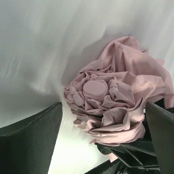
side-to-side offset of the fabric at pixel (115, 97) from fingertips About 12 mm to the right.
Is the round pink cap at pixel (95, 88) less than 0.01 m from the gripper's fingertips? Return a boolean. false
